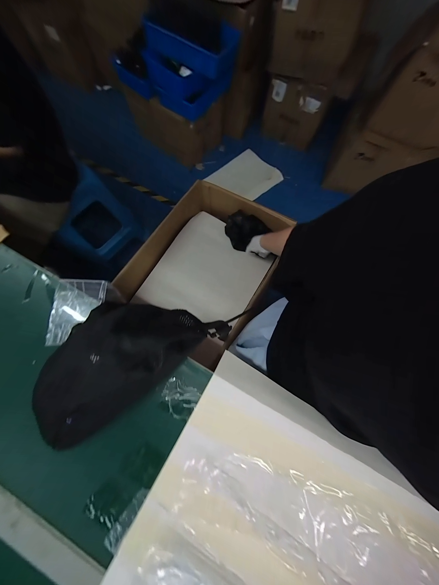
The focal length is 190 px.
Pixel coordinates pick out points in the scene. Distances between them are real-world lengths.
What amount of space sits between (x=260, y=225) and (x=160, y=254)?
400 mm

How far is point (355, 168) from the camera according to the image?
1122 millimetres

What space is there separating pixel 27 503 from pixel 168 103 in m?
1.471

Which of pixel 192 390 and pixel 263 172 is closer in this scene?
pixel 192 390

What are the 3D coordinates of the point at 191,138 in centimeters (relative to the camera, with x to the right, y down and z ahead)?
(-17.1, -92.6, 115.9)

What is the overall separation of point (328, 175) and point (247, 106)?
0.623 metres

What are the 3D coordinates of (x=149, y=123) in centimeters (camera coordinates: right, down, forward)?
(-41.2, -99.2, 113.8)

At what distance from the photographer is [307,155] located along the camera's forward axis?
1.180 metres

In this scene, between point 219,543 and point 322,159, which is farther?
point 322,159

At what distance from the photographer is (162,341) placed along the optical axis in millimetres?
294

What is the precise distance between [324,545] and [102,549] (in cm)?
31.8

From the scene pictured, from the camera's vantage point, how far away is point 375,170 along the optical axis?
1106 millimetres

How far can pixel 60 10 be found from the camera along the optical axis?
1041 millimetres

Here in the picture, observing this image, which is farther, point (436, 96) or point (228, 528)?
point (436, 96)

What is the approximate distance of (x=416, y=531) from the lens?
278 millimetres

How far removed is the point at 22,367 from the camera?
15.31 inches

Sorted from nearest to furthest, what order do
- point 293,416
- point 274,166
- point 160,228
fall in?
1. point 293,416
2. point 160,228
3. point 274,166

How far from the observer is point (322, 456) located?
12.26 inches

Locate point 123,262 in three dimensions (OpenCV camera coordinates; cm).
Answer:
(-53.5, -16.6, 107.4)

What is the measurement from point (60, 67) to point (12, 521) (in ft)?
6.559

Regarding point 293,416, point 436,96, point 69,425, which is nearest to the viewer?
point 69,425

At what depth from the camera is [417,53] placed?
736 mm

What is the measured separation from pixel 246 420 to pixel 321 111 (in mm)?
1653
